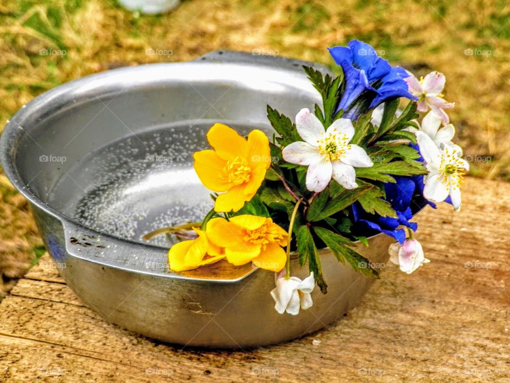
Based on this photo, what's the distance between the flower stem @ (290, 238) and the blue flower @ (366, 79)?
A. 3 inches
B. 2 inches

A

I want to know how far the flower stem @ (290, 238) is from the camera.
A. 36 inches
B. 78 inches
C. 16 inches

C

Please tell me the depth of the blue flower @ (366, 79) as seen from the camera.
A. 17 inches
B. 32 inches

A

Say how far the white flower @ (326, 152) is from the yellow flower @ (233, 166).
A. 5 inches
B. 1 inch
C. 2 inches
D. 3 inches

C

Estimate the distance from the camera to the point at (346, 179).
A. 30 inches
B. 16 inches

B

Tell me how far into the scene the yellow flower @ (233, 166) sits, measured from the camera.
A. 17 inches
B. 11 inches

A

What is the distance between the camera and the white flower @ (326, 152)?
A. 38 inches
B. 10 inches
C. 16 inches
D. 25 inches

C

